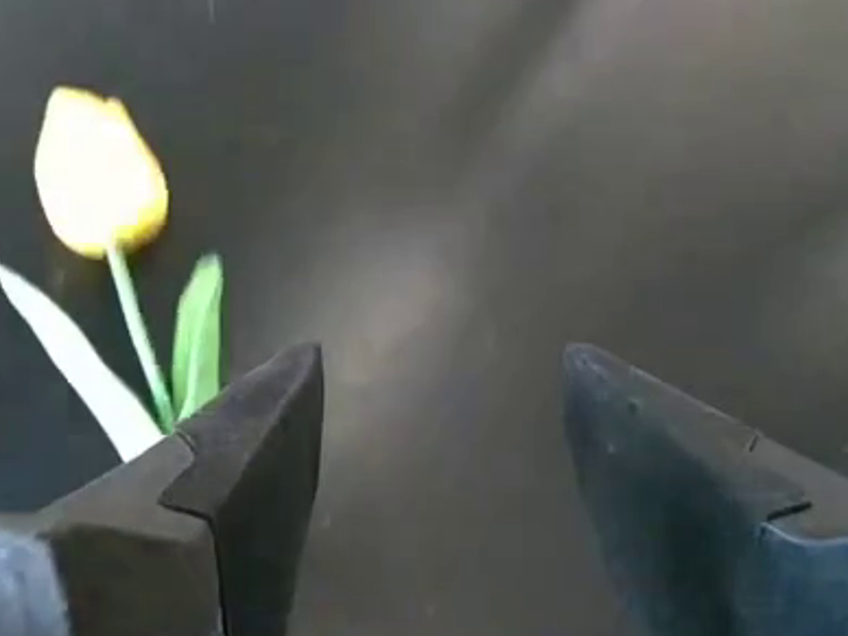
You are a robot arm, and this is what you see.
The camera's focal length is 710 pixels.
8 inches forward along the gripper axis — would that still leave it short of the yellow bloom seen at [99, 171]? -> Nope
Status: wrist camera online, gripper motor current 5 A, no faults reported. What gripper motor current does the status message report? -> 5 A
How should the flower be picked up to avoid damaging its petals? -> Gently, by the stem.
How far is the yellow bloom seen at [99, 171] laterally from where the fingertips are? Roughly is fine. -> 4 inches to the left
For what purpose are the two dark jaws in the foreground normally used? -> Grasping and holding objects.
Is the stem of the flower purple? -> No, the stem is green.
